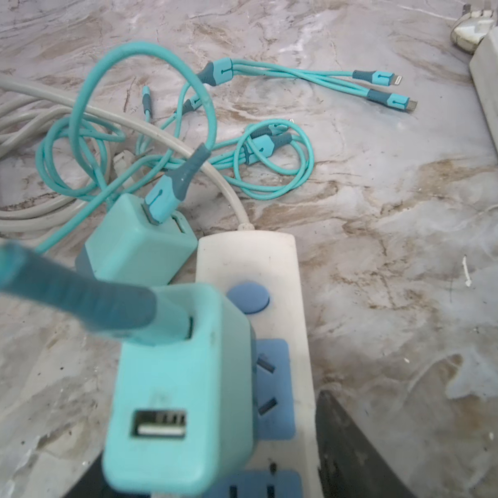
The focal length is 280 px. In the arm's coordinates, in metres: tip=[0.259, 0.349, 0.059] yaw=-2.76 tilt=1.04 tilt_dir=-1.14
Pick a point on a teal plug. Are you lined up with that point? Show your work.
Teal plug: pixel (187, 409)
Spot straight below the gripper: (240, 406)
Error right in the image ≈ -0.008 m
Error up in the image ≈ -0.004 m
Image right, in the arm's axes = (cos(yaw), sin(yaw)) = (cos(-2.76), sin(-2.76)) = (-0.928, -0.372)
Image up, in the arm's axes = (-sin(yaw), cos(yaw)) = (0.372, -0.928)
Move = error right · image right + error up · image up = -0.008 · (-0.928, -0.372) + (-0.004) · (0.372, -0.928) = (0.006, 0.007) m
Target = tip + move = (0.259, 0.349) + (0.006, 0.007) = (0.265, 0.356) m
Distance to move = √(0.006² + 0.007²) = 0.009 m
Lined up (within 0.02 m)? 0.009 < 0.02, so yes
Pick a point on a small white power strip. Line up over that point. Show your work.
Small white power strip: pixel (251, 258)
Spot straight below the gripper: (240, 406)
Error right in the image ≈ 0.004 m
Error up in the image ≈ 0.061 m
Image right, in the arm's axes = (cos(yaw), sin(yaw)) = (cos(-2.76), sin(-2.76)) = (-0.928, -0.372)
Image up, in the arm's axes = (-sin(yaw), cos(yaw)) = (0.372, -0.928)
Move = error right · image right + error up · image up = 0.004 · (-0.928, -0.372) + 0.061 · (0.372, -0.928) = (0.019, -0.058) m
Target = tip + move = (0.259, 0.349) + (0.019, -0.058) = (0.278, 0.291) m
Distance to move = √(0.019² + (-0.058)²) = 0.061 m
Lined up before the move (within 0.02 m)? 0.061 ≥ 0.02, so no
